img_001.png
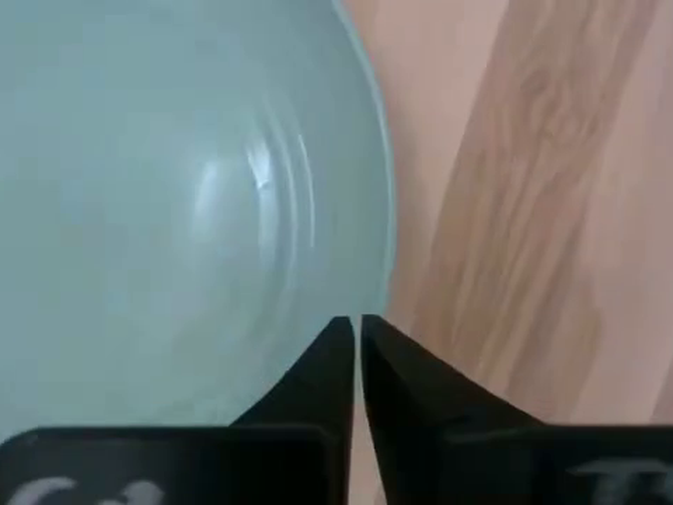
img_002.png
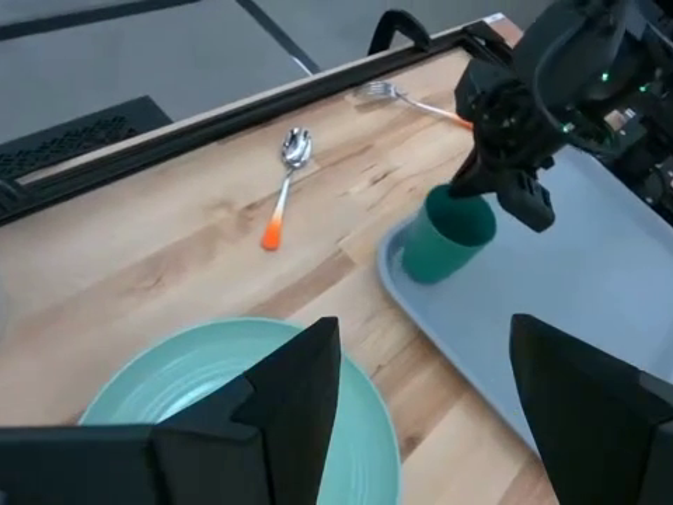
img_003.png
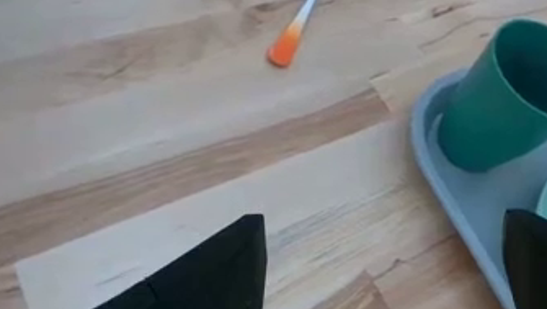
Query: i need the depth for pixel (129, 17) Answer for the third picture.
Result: about 15.7 in
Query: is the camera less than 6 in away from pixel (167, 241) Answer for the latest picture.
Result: no
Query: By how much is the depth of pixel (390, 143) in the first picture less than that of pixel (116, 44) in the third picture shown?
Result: 8.8 in
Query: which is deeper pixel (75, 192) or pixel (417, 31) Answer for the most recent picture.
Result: pixel (417, 31)
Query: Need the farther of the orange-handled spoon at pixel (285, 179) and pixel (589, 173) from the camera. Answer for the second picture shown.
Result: pixel (589, 173)
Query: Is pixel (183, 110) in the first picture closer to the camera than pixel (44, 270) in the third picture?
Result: yes
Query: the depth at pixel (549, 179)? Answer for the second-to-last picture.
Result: about 26.0 in
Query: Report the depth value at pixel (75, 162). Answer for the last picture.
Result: about 13.4 in
